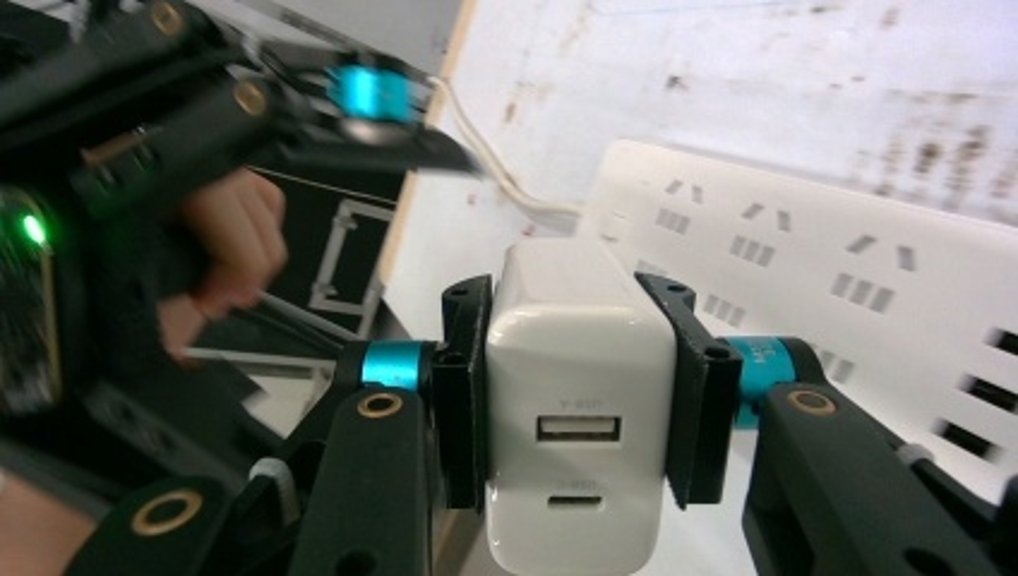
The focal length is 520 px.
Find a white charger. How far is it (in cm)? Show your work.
Location: (582, 337)
Endpoints: (490, 406), (668, 406)
Size in pixels = 668 - 490 = 178 px
Physical size ≈ 2.8 cm
Distance = focal length × physical size / size in pixels = 520 × 2.8 / 178 = 8.2 cm
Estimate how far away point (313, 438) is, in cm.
7.2
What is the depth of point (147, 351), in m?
0.133
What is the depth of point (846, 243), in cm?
17.1
